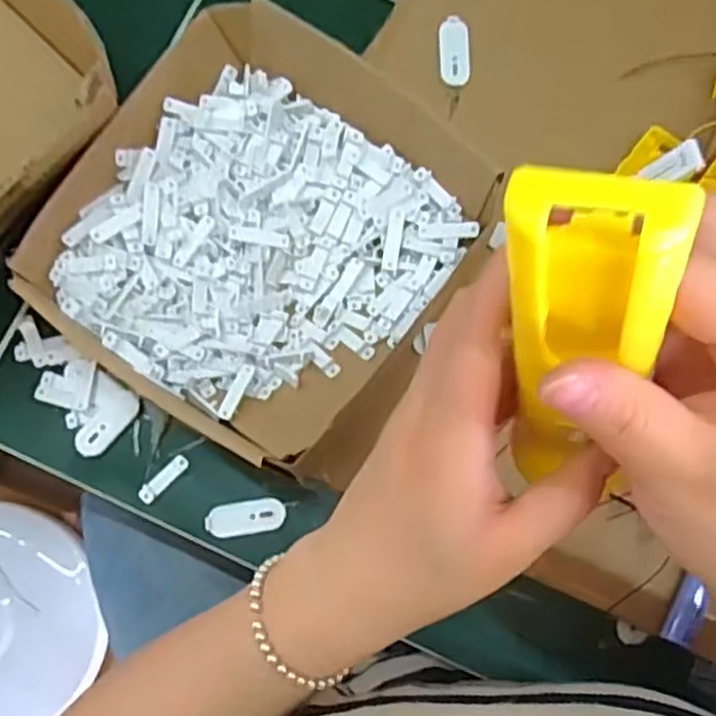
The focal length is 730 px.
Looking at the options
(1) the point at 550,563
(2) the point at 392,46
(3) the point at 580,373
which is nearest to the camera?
(3) the point at 580,373

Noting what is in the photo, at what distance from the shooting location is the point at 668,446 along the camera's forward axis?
0.624ft

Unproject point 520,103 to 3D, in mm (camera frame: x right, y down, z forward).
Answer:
(114, -169, 530)

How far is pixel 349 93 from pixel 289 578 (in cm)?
32.9

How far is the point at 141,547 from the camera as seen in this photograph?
1.926ft

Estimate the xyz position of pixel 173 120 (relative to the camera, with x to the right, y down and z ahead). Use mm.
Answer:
(-113, -142, 496)

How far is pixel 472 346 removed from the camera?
0.743 ft

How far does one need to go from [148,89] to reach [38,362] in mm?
186

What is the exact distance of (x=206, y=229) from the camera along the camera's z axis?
482 millimetres

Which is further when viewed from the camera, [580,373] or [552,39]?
[552,39]

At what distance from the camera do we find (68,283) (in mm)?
466

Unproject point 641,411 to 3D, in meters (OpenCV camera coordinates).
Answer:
(0.076, 0.015, 0.188)

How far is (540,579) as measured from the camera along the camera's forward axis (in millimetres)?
432

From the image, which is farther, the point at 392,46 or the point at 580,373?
the point at 392,46

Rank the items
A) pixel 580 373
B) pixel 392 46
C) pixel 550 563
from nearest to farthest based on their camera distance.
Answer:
pixel 580 373 < pixel 550 563 < pixel 392 46

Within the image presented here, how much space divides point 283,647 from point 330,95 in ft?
1.178

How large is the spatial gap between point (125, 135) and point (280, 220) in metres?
0.107

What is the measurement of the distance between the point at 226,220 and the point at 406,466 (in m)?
0.286

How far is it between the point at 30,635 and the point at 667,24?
1.066 meters

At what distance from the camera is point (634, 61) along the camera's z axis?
540 millimetres

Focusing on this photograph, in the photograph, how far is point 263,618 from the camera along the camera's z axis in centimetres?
28.4

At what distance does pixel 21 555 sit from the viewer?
45.55 inches
